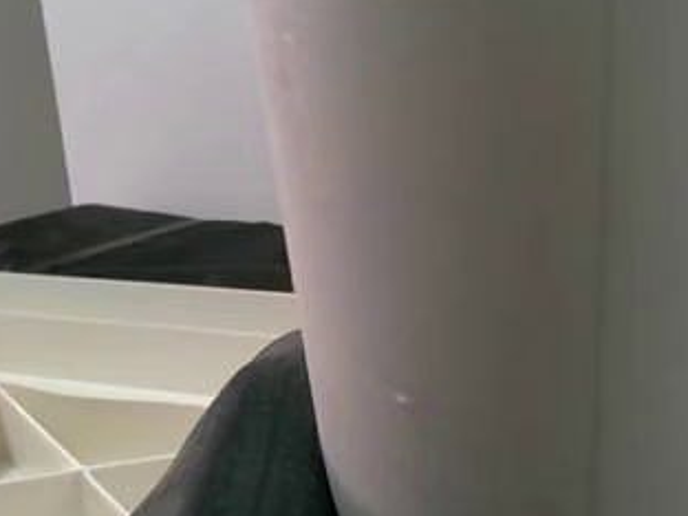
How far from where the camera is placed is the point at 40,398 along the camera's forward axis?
1.163ft

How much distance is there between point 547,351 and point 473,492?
1.1cm

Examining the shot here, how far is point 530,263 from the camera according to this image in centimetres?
5.2

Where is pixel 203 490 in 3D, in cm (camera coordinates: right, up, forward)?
(-0.9, -1.6, 6.2)

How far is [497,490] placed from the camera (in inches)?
2.22

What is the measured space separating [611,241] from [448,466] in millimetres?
18

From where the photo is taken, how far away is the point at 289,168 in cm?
6.0

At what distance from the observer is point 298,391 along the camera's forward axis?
0.070m

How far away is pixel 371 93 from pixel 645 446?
0.091 ft

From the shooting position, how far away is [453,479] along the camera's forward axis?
57 mm

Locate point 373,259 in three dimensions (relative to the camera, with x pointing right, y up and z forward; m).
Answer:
(0.002, 0.000, 0.056)

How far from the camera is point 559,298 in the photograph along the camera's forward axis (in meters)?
0.052

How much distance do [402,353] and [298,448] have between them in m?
0.014

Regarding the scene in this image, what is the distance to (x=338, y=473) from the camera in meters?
0.065

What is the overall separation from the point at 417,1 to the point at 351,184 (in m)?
0.012

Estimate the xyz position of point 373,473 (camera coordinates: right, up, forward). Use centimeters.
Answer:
(0.2, -1.5, 6.1)

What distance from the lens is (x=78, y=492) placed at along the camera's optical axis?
0.292 meters
